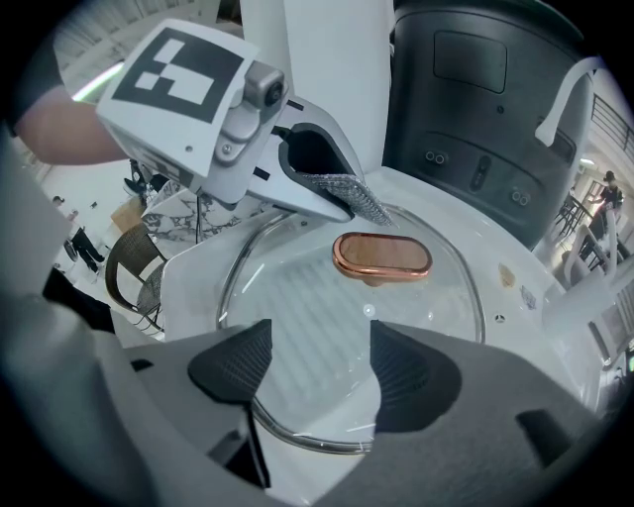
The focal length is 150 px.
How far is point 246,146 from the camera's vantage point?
3.85 inches

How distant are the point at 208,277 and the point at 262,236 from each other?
9.3cm

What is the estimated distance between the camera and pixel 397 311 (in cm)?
16.7

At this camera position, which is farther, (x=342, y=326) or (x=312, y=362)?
(x=342, y=326)

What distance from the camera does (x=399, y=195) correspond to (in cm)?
27.3

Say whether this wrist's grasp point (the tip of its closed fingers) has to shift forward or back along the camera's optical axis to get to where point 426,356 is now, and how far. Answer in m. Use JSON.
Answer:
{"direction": "back", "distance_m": 0.070}

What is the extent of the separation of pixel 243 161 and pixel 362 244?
0.115 meters

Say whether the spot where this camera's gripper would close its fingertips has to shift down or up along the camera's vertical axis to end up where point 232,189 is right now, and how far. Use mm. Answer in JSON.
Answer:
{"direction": "up", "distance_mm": 99}

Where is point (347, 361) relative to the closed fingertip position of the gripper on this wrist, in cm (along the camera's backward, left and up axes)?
(-3.1, -3.4, -7.1)

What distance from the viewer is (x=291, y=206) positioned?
0.127 metres

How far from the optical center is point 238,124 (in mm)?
86

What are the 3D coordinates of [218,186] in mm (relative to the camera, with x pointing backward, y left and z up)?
(-99, 81, 48)

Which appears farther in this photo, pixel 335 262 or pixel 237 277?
pixel 237 277

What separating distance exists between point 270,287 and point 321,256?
0.080 m

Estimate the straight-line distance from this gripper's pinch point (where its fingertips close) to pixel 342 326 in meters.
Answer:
0.076

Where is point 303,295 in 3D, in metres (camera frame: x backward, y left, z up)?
(-0.182, 0.023, -0.061)

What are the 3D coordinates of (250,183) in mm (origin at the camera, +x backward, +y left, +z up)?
(-109, 59, 52)

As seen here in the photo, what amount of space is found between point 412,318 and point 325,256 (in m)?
0.141

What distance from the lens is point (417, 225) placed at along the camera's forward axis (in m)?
0.222

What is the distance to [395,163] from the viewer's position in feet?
1.252

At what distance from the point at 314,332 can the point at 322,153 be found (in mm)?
193

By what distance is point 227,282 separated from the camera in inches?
6.20

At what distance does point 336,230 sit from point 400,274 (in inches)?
5.90

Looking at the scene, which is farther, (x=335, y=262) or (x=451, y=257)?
(x=451, y=257)

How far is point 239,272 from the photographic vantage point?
17.1 cm

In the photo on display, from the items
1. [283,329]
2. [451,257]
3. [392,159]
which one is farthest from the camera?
[392,159]

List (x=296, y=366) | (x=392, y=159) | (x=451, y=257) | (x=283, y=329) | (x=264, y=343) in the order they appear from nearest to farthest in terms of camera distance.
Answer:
(x=264, y=343) < (x=296, y=366) < (x=283, y=329) < (x=451, y=257) < (x=392, y=159)
